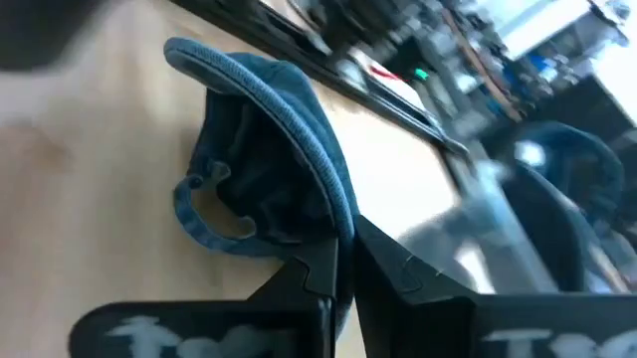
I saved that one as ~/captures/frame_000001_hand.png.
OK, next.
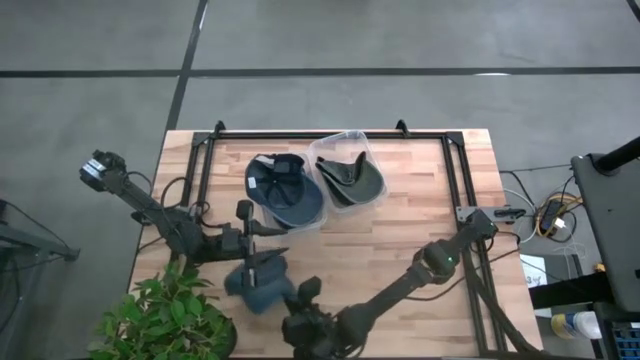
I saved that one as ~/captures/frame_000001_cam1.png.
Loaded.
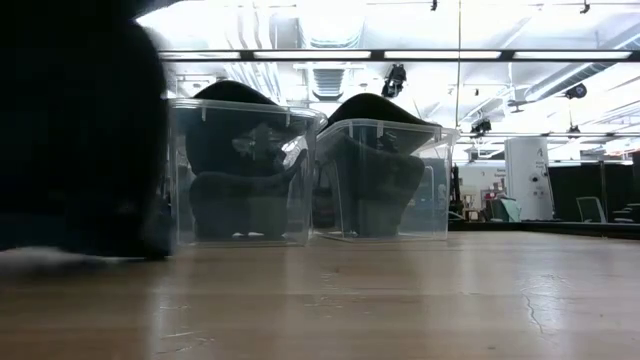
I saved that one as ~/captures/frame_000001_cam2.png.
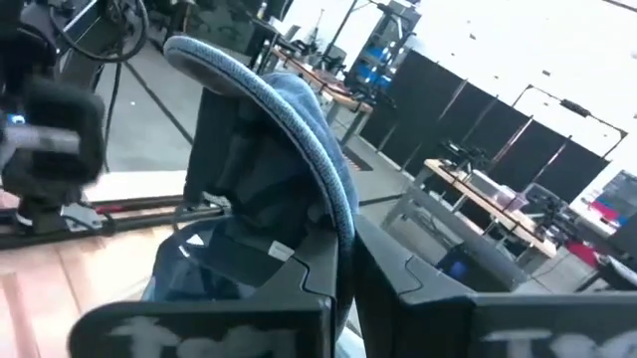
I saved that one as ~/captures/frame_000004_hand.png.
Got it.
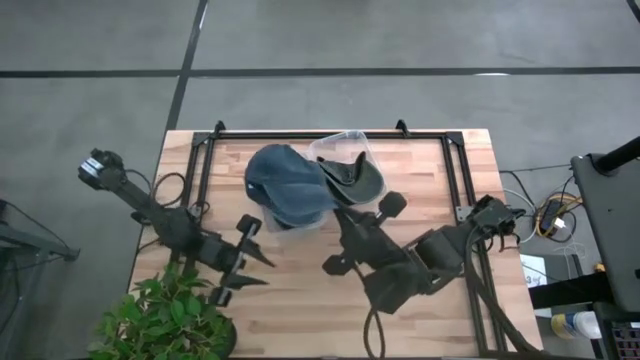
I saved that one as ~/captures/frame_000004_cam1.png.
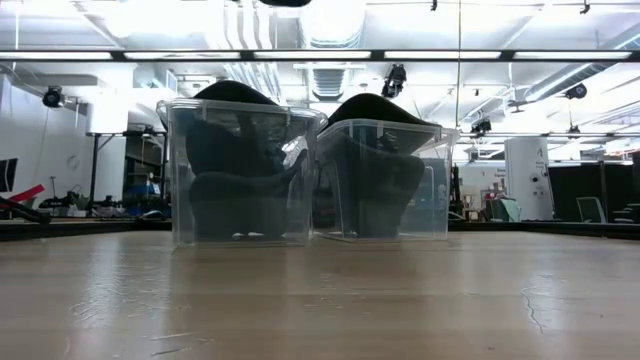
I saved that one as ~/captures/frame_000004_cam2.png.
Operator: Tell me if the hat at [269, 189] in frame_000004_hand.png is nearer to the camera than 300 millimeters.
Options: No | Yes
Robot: Yes
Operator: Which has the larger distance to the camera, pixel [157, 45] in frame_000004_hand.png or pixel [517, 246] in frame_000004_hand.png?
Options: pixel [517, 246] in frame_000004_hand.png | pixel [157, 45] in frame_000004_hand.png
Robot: pixel [157, 45] in frame_000004_hand.png
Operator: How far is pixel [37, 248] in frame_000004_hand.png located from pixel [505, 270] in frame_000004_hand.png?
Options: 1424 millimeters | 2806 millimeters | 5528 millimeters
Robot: 2806 millimeters
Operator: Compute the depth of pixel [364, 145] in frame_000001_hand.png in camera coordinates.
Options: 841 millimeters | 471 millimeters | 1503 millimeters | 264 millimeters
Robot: 471 millimeters
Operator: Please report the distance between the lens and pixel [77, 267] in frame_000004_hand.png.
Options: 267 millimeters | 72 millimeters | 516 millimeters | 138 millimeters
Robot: 516 millimeters
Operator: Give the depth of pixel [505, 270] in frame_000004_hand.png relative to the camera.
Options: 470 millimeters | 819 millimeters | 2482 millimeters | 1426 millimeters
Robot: 2482 millimeters
